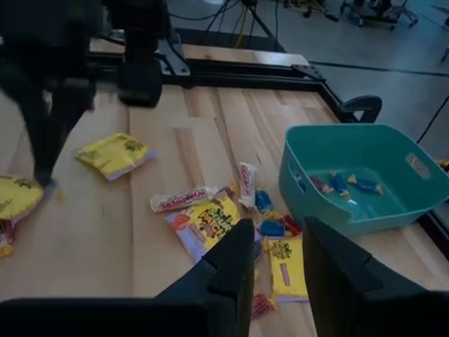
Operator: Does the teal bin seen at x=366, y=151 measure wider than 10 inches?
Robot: No.
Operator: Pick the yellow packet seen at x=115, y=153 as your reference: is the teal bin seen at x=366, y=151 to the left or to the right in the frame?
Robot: Right.
